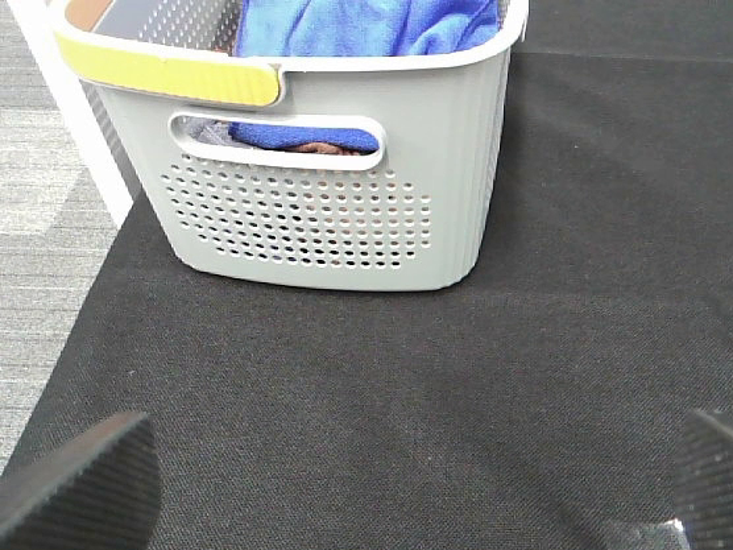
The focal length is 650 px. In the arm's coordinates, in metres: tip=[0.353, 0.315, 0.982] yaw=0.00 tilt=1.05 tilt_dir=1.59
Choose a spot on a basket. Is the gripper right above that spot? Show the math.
Basket: at (331, 198)
Spot straight below the gripper: below the picture
Gap right in the picture ≈ -0.054 m
Gap up in the picture ≈ 0.238 m
Picture right, in the arm's axes = (cos(yaw), sin(yaw)) = (cos(0.00), sin(0.00)) = (1.000, 0.000)
Picture up, in the arm's axes = (-sin(yaw), cos(yaw)) = (0.000, 1.000)
Move = gap right × picture right + gap up × picture up = -0.054 × (1.000, 0.000) + 0.238 × (0.000, 1.000) = (-0.054, 0.238) m
Goal = tip + move = (0.353, 0.315) + (-0.054, 0.238) = (0.299, 0.553) m
Length of the move = √((-0.054)² + 0.238²) = 0.244 m
Lined up (within 0.02 m)? 0.244 ≥ 0.02, so no
